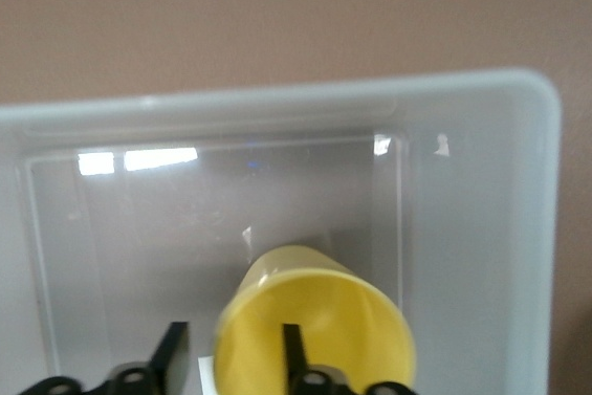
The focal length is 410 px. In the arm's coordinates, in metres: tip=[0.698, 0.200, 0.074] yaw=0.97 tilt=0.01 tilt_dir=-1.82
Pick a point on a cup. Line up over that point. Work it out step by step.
Cup: at (341, 319)
Where the gripper would land: (236, 350)
Gap right in the image ≈ 0.054 m
Gap up in the image ≈ -0.007 m (as if seen from straight overhead; perspective puts the point's pixel above the landing spot)
Image right, in the arm's axes = (cos(yaw), sin(yaw)) = (cos(0.97), sin(0.97)) = (0.565, 0.825)
Image up, in the arm's axes = (-sin(yaw), cos(yaw)) = (-0.825, 0.565)
Move = gap right * image right + gap up * image up = 0.054 * (0.565, 0.825) + (-0.007) * (-0.825, 0.565) = (0.036, 0.041) m
New position = tip + move = (0.698, 0.200) + (0.036, 0.041) = (0.734, 0.241) m
Length of the move = sqrt(0.036^2 + 0.041^2) = 0.055 m
Lined up to begin with (within 0.02 m)? 0.055 >= 0.02, so no
